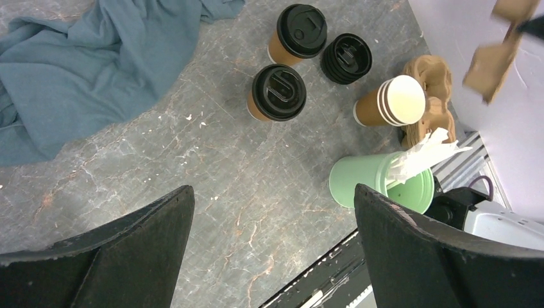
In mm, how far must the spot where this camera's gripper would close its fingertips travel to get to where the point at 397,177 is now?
280

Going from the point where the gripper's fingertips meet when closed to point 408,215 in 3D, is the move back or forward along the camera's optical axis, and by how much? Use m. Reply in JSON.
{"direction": "back", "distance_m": 0.052}

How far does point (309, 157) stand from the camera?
21.52 inches

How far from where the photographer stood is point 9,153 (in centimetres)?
36.6

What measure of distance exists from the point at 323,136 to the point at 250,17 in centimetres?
26.7

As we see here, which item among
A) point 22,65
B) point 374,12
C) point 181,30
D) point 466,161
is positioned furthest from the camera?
point 466,161

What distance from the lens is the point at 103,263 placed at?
70 millimetres

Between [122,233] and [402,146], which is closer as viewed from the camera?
[122,233]

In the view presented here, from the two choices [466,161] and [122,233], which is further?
[466,161]

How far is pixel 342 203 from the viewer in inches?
21.69

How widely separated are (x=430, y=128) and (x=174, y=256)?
2.061ft

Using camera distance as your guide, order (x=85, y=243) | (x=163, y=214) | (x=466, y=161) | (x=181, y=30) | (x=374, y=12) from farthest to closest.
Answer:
(x=466, y=161)
(x=374, y=12)
(x=181, y=30)
(x=163, y=214)
(x=85, y=243)

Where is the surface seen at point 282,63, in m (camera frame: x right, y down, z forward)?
(0.011, -0.168, 0.509)

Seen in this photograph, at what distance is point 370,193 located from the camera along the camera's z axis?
12.5 cm

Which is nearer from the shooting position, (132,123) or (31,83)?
(31,83)

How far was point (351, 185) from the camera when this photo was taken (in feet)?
1.632

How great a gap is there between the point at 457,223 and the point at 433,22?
49.3 cm

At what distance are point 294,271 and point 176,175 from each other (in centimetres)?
28.0

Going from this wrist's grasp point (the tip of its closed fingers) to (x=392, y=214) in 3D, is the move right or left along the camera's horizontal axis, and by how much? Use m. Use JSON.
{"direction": "right", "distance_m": 0.044}

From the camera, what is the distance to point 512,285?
51mm

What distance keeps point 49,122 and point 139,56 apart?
5.79 inches

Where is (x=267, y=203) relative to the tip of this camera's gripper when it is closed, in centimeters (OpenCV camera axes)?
(-1.4, 7.1, 36.0)

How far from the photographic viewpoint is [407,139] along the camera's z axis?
0.618 meters

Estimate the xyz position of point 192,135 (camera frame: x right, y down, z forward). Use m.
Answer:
(-0.141, -0.033, 0.467)

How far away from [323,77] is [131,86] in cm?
35.3

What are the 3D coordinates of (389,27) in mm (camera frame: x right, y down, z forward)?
(263, -297, 644)

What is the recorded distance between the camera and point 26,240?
14.87 inches
